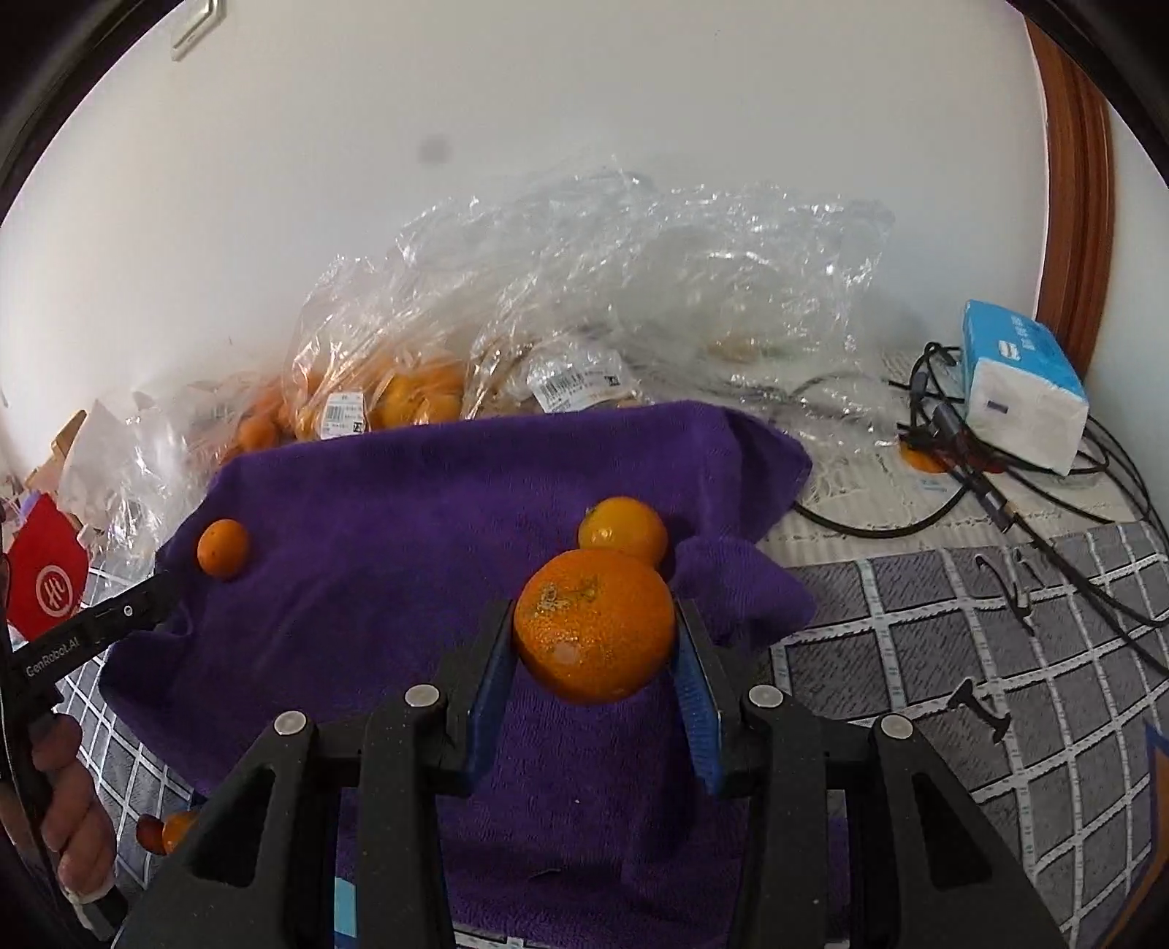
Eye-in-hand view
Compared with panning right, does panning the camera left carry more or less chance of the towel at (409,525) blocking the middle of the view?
more

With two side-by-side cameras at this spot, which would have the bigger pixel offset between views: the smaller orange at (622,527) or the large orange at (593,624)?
the large orange

